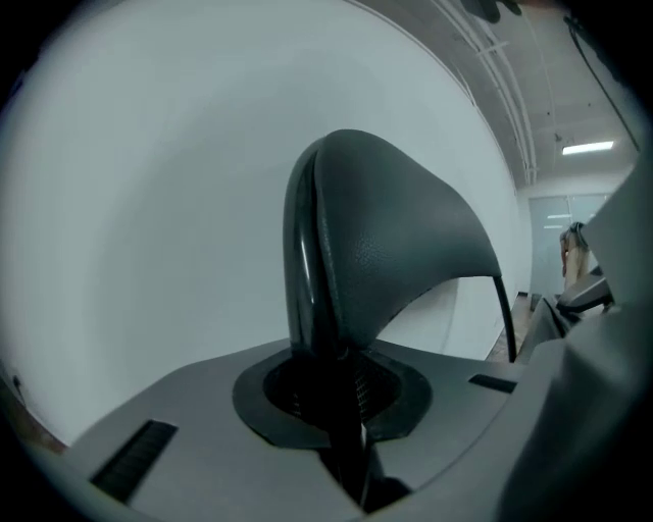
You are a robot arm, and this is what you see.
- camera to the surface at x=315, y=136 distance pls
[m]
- around 0.152 metres
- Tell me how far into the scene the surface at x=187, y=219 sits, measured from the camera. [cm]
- around 11.1 centimetres
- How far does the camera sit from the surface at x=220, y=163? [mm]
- around 118 millimetres
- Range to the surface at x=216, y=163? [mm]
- around 116 millimetres
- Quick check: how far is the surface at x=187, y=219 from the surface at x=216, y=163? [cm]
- around 6.1 centimetres
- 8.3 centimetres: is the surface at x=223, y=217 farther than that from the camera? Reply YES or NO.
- YES
